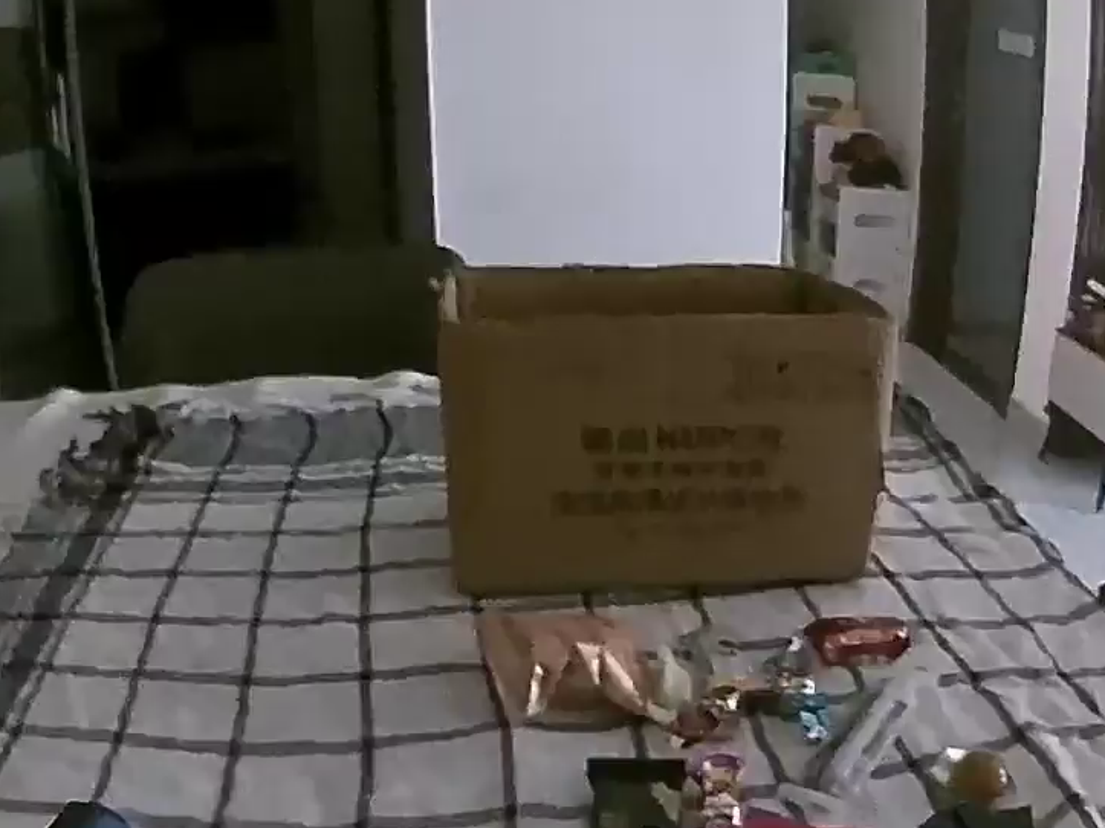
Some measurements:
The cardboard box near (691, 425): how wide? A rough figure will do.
0.23 metres.
